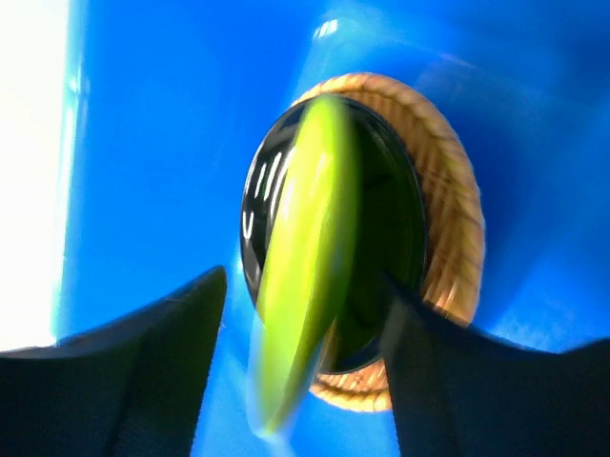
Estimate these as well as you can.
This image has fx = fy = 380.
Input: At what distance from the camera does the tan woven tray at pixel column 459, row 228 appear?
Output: approximately 14.4 centimeters
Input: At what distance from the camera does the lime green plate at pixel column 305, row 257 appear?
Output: approximately 12.6 centimeters
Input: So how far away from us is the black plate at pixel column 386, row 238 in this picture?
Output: approximately 14.5 centimeters
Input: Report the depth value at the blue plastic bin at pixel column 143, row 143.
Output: approximately 24.2 centimeters
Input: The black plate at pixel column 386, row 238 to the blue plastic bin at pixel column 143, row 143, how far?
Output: approximately 18.0 centimeters
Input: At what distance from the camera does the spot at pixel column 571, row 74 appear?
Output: approximately 14.4 centimeters
